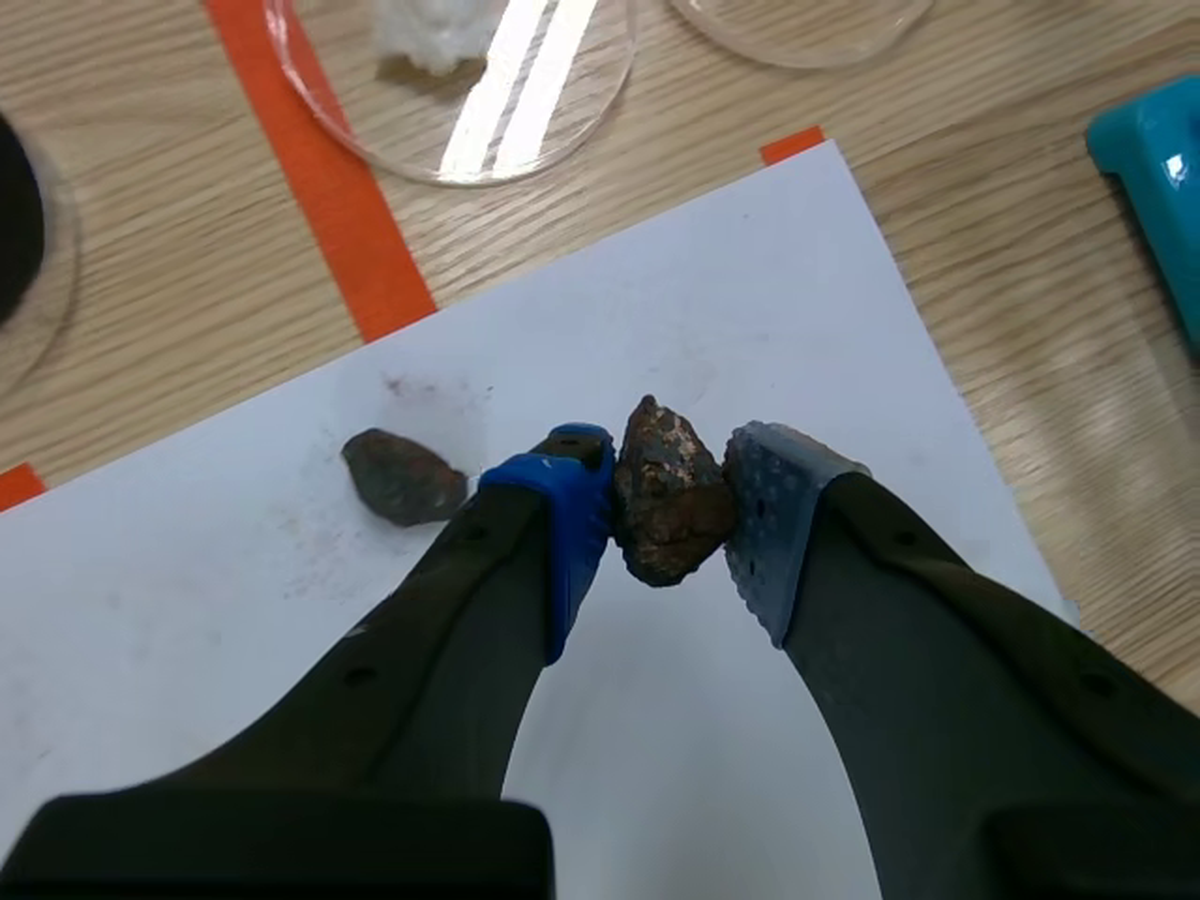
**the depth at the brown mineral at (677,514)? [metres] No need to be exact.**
About 0.13 m

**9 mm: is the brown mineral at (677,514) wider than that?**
Yes

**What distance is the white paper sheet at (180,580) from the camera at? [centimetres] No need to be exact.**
About 17 cm

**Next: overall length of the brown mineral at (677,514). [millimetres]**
About 32 mm

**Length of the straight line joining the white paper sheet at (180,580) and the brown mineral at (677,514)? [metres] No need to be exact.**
About 0.12 m

